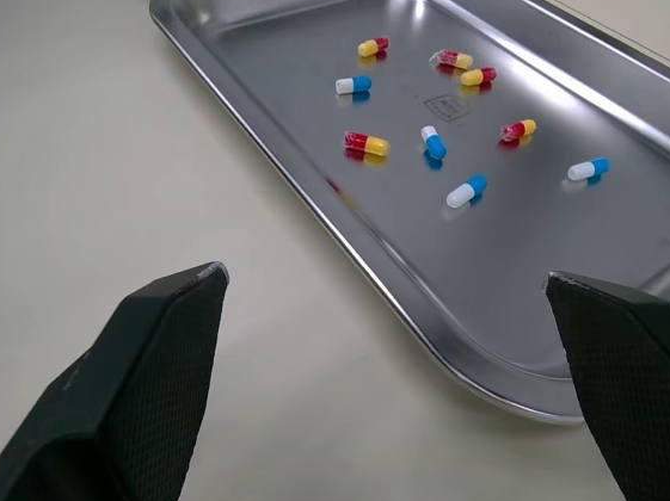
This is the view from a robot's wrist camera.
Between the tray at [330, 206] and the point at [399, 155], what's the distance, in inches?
2.6 in
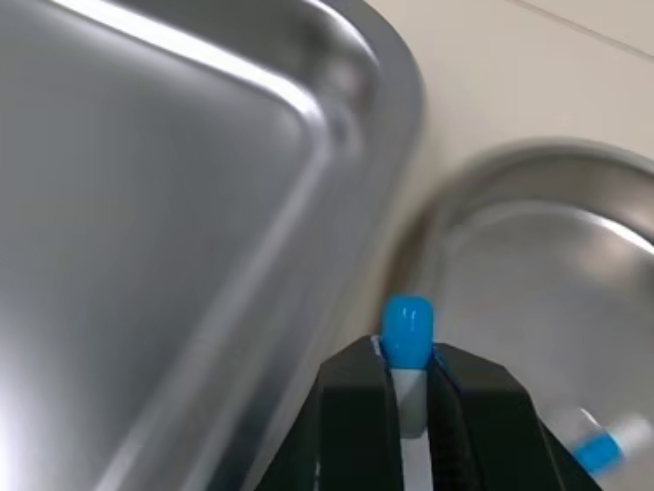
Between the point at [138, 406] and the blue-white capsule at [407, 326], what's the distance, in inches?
3.0 in
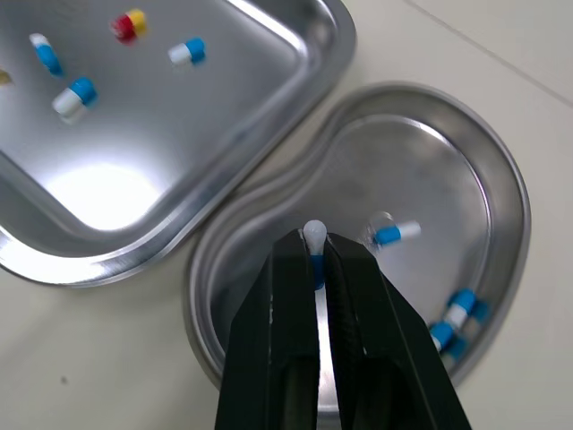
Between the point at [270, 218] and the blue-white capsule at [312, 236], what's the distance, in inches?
2.4 in
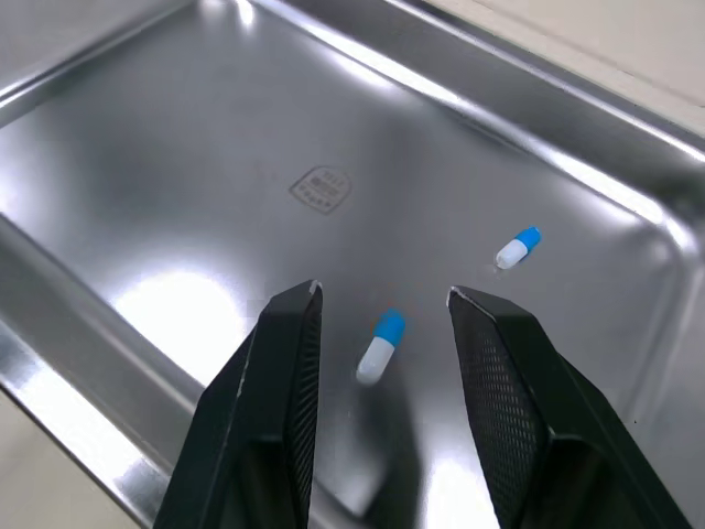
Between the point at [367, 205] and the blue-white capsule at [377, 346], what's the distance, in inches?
2.3 in
